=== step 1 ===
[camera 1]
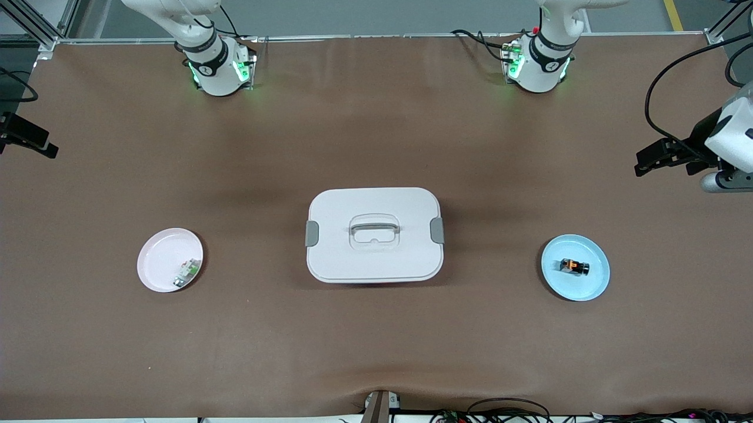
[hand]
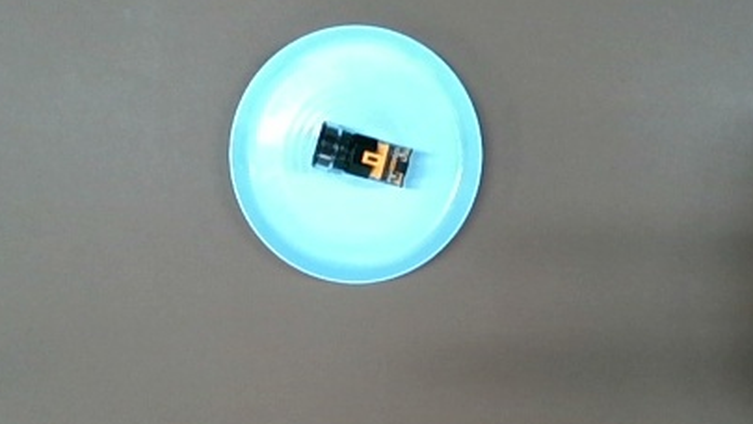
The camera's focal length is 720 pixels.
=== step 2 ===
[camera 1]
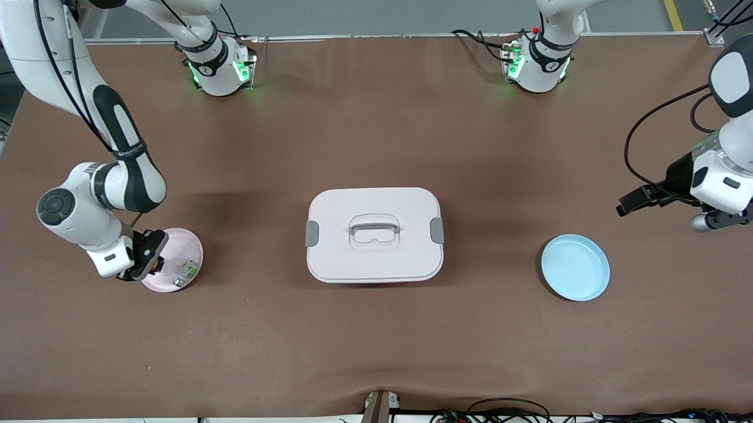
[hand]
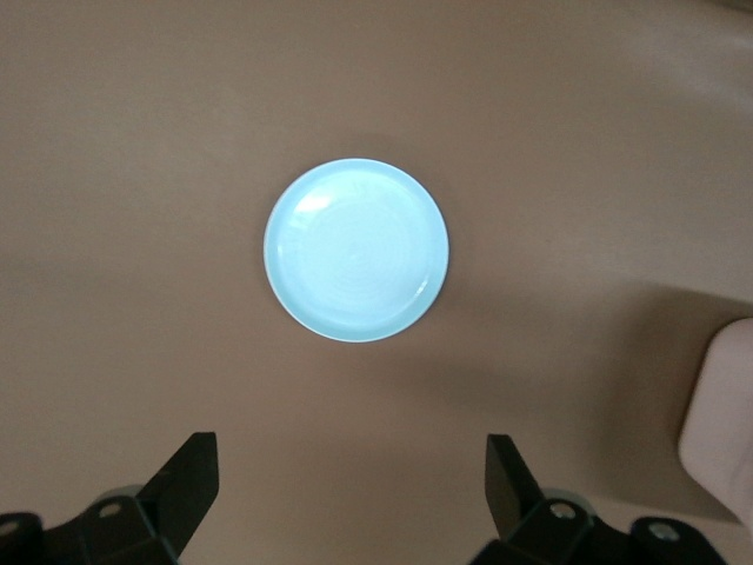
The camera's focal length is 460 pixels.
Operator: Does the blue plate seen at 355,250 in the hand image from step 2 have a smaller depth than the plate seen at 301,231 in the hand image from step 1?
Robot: yep
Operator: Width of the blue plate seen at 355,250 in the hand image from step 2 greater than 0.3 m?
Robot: nope
